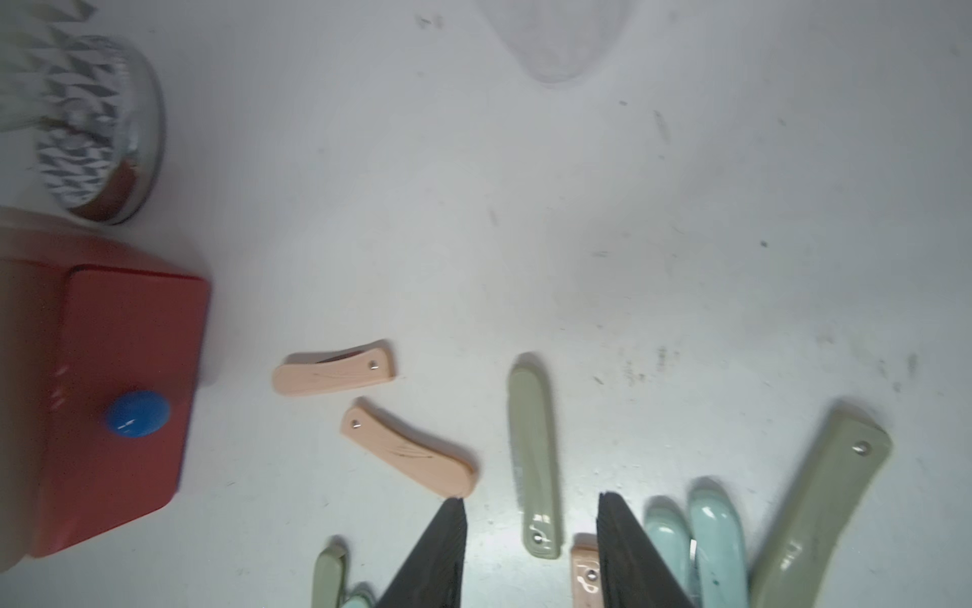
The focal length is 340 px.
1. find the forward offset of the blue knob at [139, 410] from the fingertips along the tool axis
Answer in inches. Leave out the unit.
4.5
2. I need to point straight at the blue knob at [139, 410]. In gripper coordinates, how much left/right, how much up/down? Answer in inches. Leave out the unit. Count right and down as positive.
(-9.9, 2.8)
